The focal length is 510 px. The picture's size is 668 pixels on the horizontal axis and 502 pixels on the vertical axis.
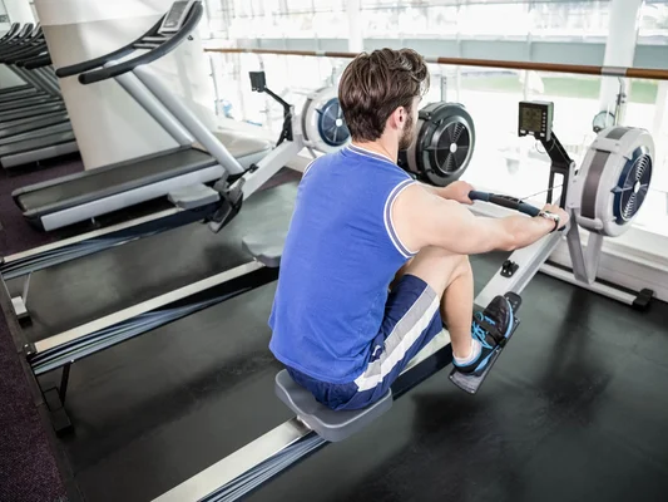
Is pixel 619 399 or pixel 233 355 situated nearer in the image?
pixel 619 399

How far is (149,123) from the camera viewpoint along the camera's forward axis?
491cm

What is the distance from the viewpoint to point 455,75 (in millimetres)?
3484

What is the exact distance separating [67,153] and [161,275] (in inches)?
139

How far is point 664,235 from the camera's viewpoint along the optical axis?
260cm

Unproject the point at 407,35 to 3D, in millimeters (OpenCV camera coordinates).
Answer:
(1943, -5640, 13415)

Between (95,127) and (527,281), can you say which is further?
(95,127)

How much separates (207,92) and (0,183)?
2449 mm

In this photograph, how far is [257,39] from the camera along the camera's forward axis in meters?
13.3

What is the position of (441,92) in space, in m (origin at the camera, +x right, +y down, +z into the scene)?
(0.68, -0.99, 3.19)

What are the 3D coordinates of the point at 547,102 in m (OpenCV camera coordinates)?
(0.81, -0.57, 1.94)

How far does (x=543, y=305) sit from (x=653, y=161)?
2.67 feet

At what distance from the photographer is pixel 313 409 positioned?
1.39 m

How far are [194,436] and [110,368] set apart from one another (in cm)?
70

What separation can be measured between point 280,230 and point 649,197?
188 cm

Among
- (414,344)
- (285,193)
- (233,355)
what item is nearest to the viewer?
(414,344)

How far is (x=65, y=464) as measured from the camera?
6.18 feet

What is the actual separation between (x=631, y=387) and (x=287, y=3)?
13953 mm

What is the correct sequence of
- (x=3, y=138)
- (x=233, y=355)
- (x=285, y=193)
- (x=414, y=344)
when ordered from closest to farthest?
(x=414, y=344), (x=233, y=355), (x=285, y=193), (x=3, y=138)

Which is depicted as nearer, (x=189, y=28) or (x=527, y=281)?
(x=527, y=281)

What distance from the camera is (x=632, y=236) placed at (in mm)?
2629

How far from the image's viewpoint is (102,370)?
240 cm

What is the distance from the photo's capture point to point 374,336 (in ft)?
4.53
